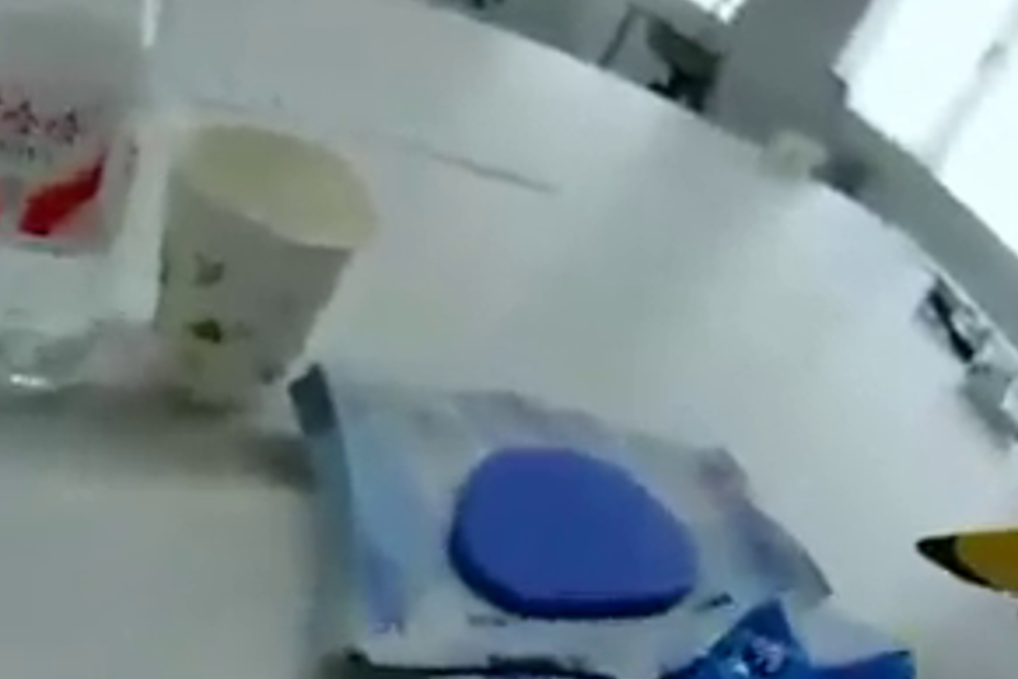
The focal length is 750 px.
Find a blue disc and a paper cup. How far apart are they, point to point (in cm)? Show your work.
Blue disc: pixel (561, 537), depth ≈ 26.2 cm
Paper cup: pixel (229, 274), depth ≈ 21.7 cm
Difference in the image plane ≈ 14.0 cm
Depth difference = 26.2 − 21.7 = 4.5 cm
Straight-line distance = √(difference in the image plane² + depth difference²) = √(14.0² + 4.5²) = 14.7 cm
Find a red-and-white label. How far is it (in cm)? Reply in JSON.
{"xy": [40, 152], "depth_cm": 17.1}
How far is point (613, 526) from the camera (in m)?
0.277
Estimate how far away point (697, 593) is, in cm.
27.5
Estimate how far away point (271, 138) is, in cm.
25.0
